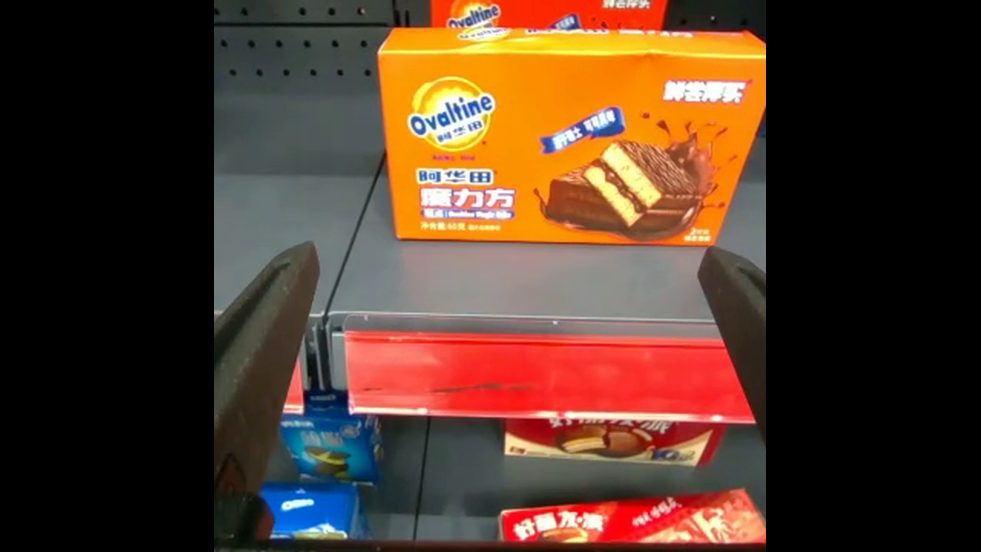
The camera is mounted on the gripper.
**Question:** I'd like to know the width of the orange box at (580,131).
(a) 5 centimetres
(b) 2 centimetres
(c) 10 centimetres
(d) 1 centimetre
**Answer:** c

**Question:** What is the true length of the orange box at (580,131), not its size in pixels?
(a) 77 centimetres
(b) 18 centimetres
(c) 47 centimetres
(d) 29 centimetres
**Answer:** b

